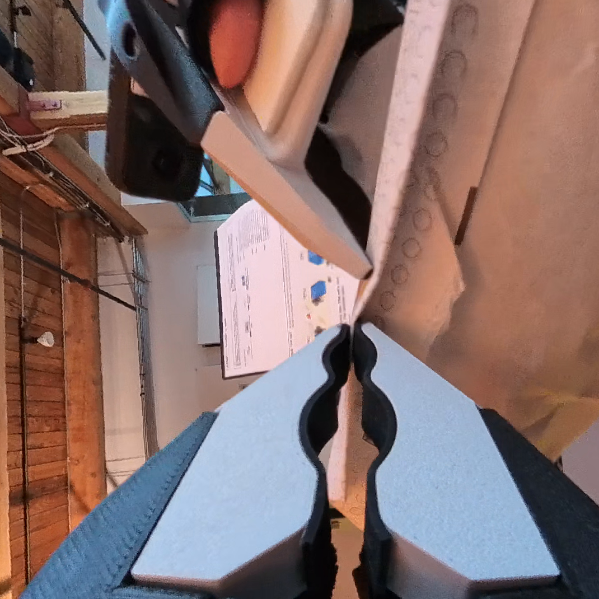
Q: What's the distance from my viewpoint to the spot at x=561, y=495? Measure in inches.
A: 2.6 in
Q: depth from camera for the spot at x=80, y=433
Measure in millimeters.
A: 4243 mm
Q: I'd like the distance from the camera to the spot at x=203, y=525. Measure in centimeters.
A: 7.0 cm
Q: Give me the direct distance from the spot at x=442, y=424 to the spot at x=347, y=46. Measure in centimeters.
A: 13.2 cm
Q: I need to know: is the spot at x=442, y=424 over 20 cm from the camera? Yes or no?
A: no
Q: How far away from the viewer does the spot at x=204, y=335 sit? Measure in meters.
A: 4.974 m
